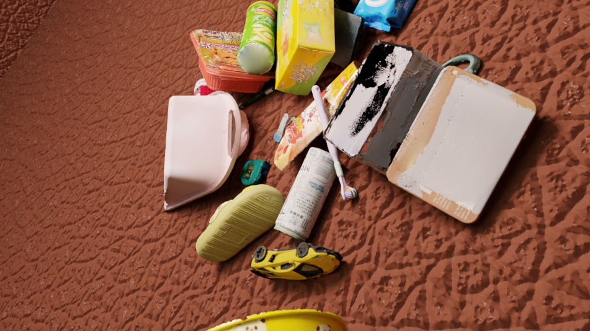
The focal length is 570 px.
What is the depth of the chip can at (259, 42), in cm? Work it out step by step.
Edges: (257, 0), (255, 74)
Physical span across the line of sight ≈ 15.0 cm
Apparent span = sqrt((257 - 255)^2 + (74 - 0)^2) = 74 px
Distance = focal length * physical span / apparent span = 570 * 15.0 / 74 = 115.5 cm
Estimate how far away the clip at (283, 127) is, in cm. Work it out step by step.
Edges: (294, 116), (277, 142)
Physical span across the line of sight ≈ 5.9 cm
Apparent span = sqrt((294 - 277)^2 + (142 - 116)^2) = 31 px
Distance = focal length * physical span / apparent span = 570 * 5.9 / 31 = 108.5 cm
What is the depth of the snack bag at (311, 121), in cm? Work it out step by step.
Edges: (356, 76), (273, 159)
Physical span across the line of sight ≈ 20.1 cm
Apparent span = sqrt((356 - 273)^2 + (159 - 76)^2) = 117 px
Distance = focal length * physical span / apparent span = 570 * 20.1 / 117 = 97.9 cm
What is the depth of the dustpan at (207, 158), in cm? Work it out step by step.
Edges: (188, 95), (180, 206)
Physical span across the line of sight ≈ 22.6 cm
Apparent span = sqrt((188 - 180)^2 + (206 - 95)^2) = 111 px
Distance = focal length * physical span / apparent span = 570 * 22.6 / 111 = 116.1 cm
